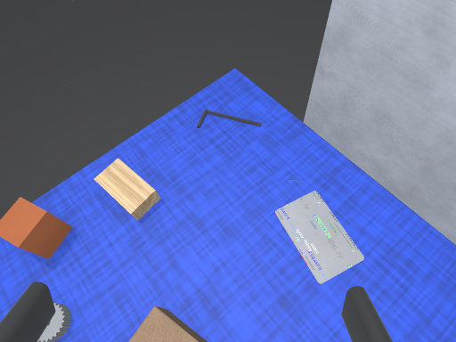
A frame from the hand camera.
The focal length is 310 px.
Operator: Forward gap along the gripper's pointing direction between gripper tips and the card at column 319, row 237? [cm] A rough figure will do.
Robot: 18
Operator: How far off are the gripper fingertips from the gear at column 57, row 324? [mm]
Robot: 243
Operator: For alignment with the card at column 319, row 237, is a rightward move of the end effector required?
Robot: Yes
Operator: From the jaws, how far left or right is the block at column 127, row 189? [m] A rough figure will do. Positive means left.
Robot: 0.10
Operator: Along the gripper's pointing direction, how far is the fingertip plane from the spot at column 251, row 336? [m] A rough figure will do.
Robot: 0.11
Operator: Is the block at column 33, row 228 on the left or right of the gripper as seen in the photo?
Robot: left
